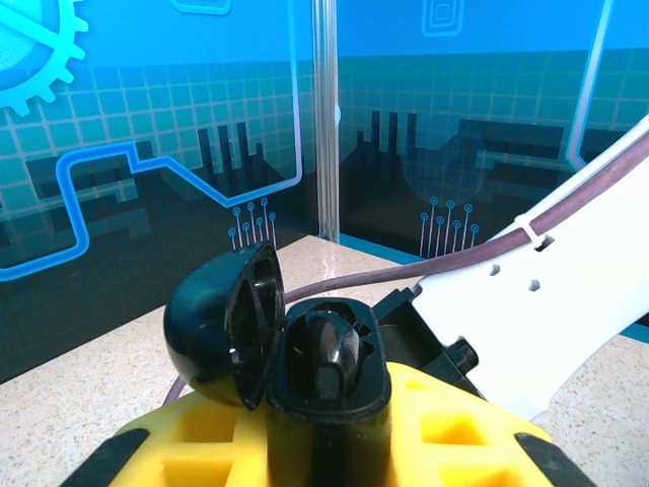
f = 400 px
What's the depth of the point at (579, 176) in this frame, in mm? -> 175 millimetres
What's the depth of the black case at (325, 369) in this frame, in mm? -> 56 millimetres
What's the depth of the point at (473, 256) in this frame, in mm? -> 171 millimetres
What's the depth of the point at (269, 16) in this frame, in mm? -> 748 millimetres
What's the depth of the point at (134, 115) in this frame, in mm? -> 609 millimetres
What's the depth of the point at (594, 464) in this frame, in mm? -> 417 millimetres
